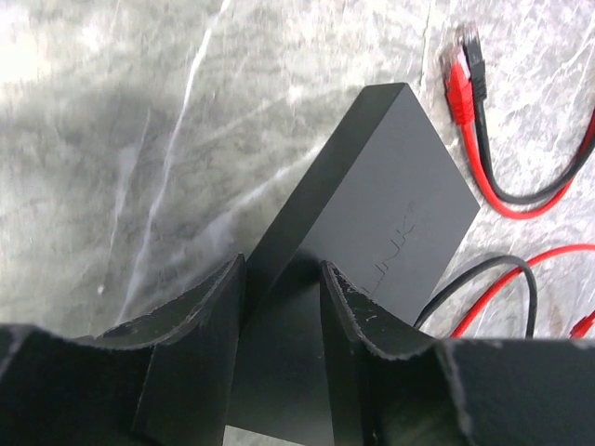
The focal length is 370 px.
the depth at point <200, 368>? 3.3 in
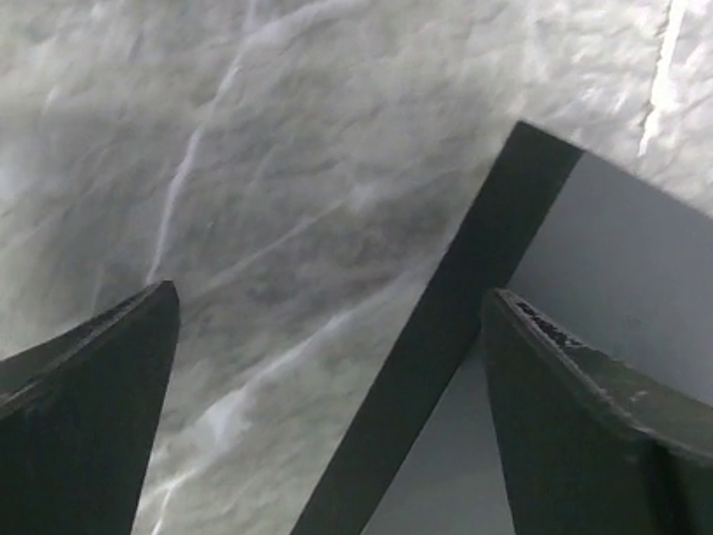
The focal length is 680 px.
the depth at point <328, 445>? 7.5 in
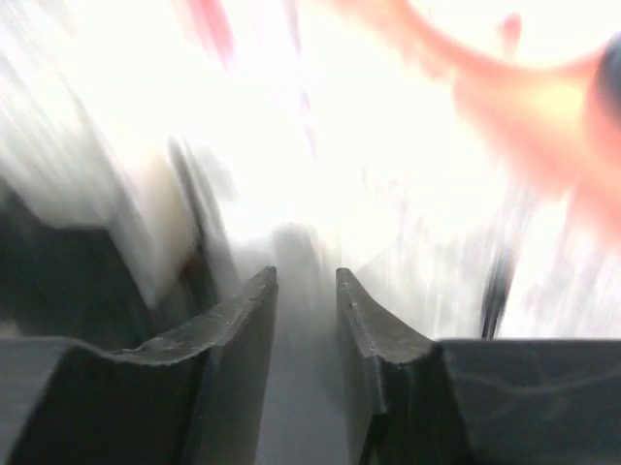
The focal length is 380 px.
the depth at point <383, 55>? 10.6 in
